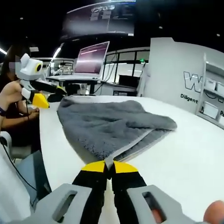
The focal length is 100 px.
the towel near 107,119 depth value:
29.0 cm
deeper of the point at 92,156 and the laptop near 92,58:
the laptop near 92,58
estimated 3D distance, the laptop near 92,58 to the point at 158,48:
275.3 cm
the towel near 107,119 to the point at 141,86 straight line:
252.8 cm
deeper object, the point at 141,86 vs the point at 41,148:
the point at 141,86
the point at 36,50 depth estimate:
359.2 cm
distance the point at 92,156 to the point at 55,160:
6.6 cm
lens-to-point at 158,48 distance:
227.2 cm
